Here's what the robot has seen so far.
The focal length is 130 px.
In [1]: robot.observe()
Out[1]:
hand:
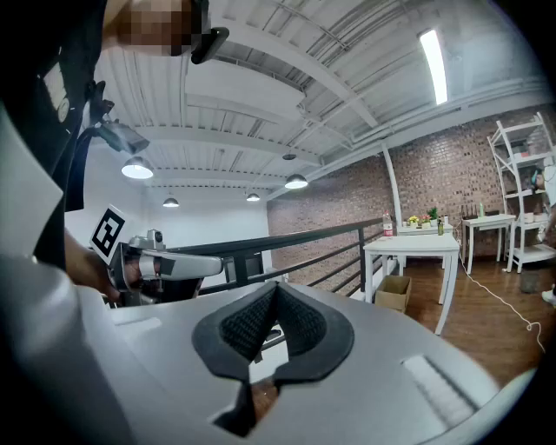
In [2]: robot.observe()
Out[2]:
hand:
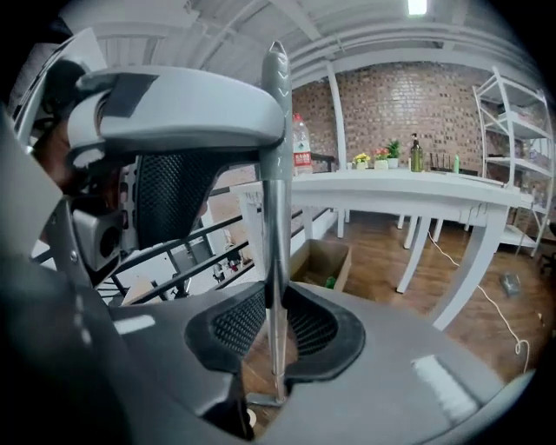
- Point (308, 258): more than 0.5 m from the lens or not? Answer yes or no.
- Yes.
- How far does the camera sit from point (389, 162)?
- About 0.88 m from the camera.
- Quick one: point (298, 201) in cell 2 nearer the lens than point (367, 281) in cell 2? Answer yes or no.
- Yes.
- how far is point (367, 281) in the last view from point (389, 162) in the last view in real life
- About 0.98 m.
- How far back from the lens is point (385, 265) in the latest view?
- It's about 0.84 m away.
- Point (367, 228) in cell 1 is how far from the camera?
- Approximately 2.76 m.
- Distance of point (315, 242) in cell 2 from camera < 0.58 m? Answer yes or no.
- No.
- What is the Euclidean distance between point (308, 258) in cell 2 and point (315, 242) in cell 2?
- Approximately 0.14 m.
